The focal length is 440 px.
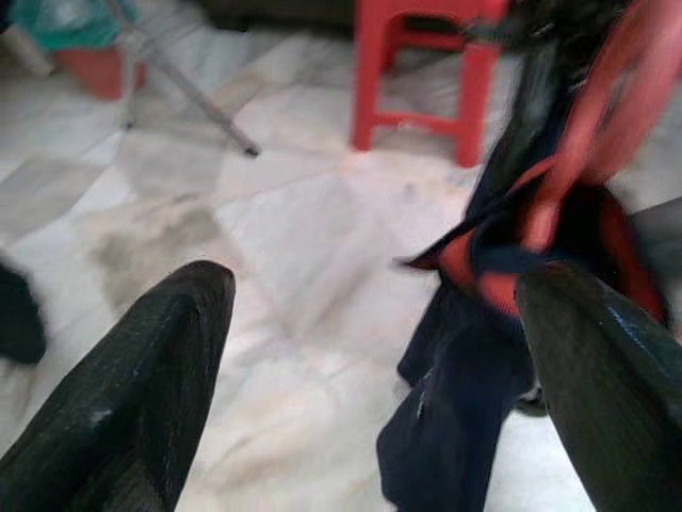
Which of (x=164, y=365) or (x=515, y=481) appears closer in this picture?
(x=164, y=365)

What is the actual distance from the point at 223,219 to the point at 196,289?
3.299 feet

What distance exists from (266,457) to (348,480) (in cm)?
15.7

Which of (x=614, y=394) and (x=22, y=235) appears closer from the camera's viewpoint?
(x=614, y=394)

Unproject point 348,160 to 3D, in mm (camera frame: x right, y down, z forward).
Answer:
(10, -244, 1128)

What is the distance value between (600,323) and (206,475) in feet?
2.827

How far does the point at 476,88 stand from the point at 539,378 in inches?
38.10

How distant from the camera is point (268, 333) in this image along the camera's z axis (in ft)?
2.971

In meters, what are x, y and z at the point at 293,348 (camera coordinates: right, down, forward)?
(-0.107, 0.196, 0.892)

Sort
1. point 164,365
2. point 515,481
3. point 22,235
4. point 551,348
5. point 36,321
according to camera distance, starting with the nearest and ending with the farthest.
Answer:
point 164,365
point 551,348
point 515,481
point 36,321
point 22,235

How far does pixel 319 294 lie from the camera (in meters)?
0.950

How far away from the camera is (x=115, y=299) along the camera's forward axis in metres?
0.945

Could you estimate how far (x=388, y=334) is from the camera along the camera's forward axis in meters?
0.908

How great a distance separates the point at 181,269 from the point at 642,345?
0.083 m

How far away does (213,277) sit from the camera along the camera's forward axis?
8.8cm

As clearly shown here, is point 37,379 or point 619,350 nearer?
point 619,350

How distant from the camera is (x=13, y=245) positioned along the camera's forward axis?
1.019m

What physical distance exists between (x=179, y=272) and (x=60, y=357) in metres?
1.010

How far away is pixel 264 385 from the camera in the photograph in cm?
85.5

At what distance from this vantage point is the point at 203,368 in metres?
0.080

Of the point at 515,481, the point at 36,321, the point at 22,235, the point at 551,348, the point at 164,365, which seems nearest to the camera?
the point at 164,365

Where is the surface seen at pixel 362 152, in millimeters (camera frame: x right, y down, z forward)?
(47, -270, 1142)

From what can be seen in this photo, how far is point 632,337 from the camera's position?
6.6 centimetres
